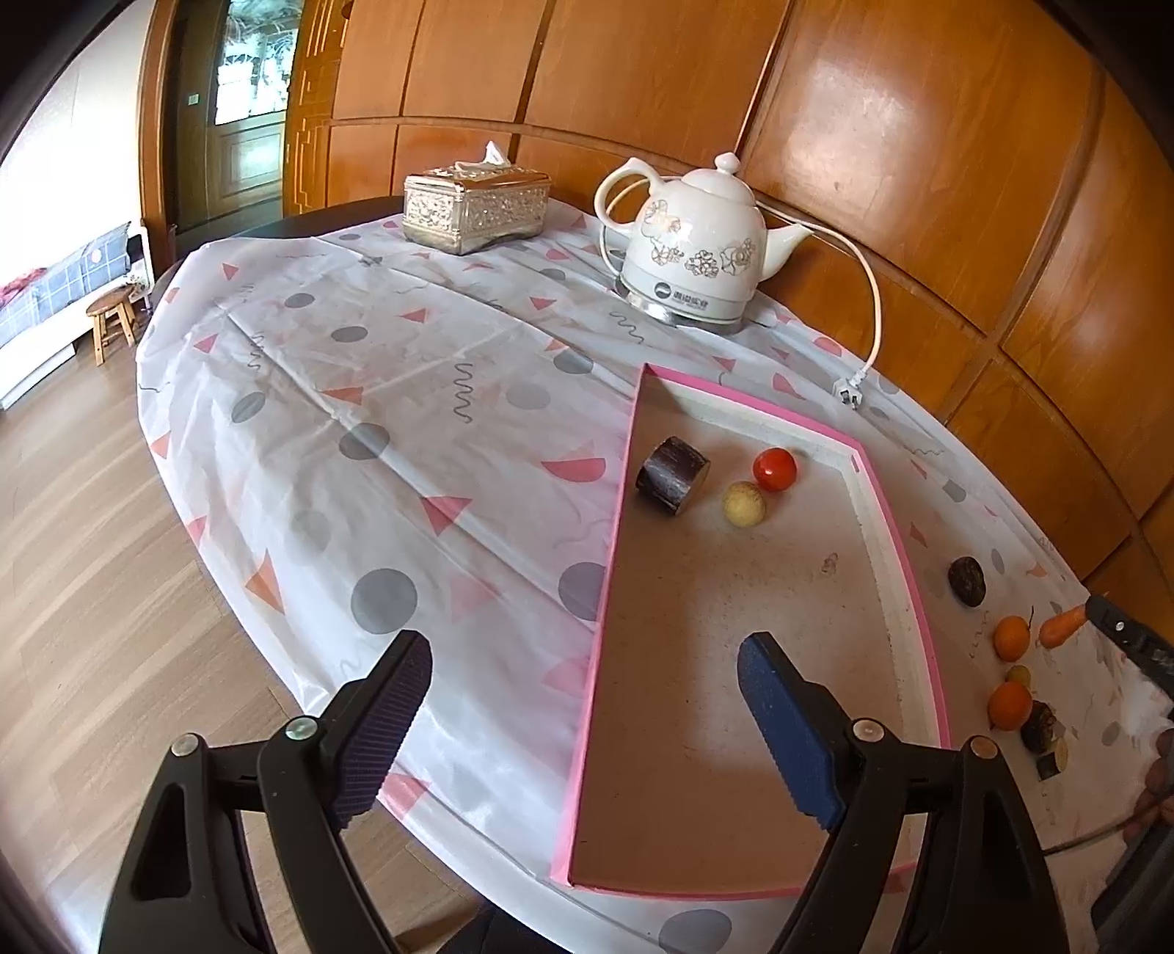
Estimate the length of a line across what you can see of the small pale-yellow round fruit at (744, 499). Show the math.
True span ≈ 2.5 cm
Opposite edges: (744, 481), (744, 527)
Span in the image = 527 - 481 = 46 px
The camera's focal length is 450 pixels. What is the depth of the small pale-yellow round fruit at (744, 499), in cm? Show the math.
Distance = focal length · true span / span in the image = 450 · 2.5 / 46 = 24.5 cm
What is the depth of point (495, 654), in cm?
17.2
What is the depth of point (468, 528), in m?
0.207
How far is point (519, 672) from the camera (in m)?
0.170
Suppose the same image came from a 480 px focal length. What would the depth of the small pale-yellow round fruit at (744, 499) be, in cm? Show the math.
Distance = focal length · true span / span in the image = 480 · 2.5 / 46 = 26.1 cm
